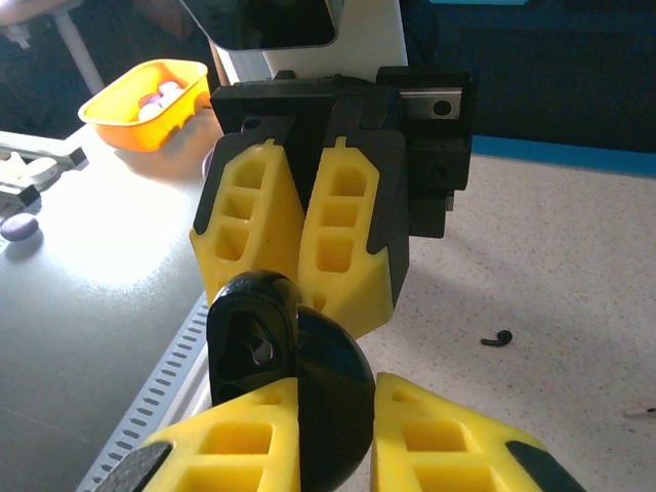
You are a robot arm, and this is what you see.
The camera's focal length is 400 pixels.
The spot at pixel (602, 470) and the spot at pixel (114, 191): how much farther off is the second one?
32.0 cm
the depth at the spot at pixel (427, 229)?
17.0 cm
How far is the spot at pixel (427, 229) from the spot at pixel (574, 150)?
63.6 cm
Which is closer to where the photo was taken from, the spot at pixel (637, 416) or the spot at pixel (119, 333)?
the spot at pixel (637, 416)
